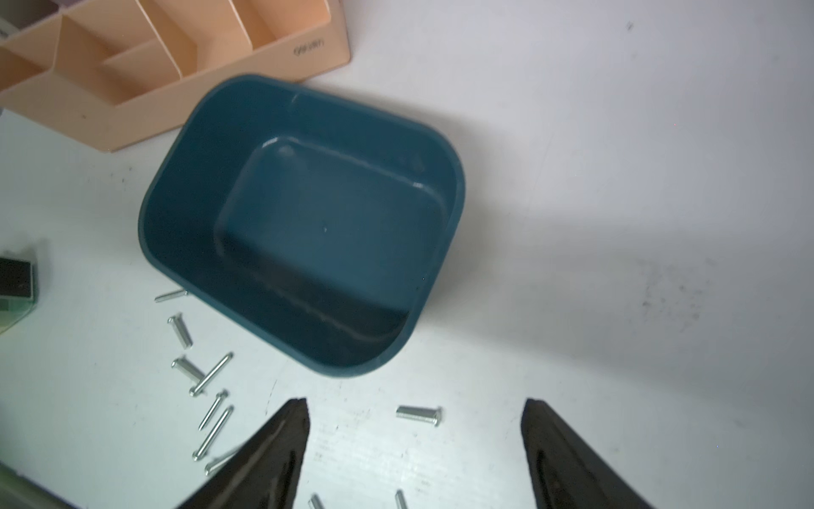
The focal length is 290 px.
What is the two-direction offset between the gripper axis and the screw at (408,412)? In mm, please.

left by 1 mm and down by 112 mm

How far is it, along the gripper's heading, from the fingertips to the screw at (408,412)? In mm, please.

82 mm

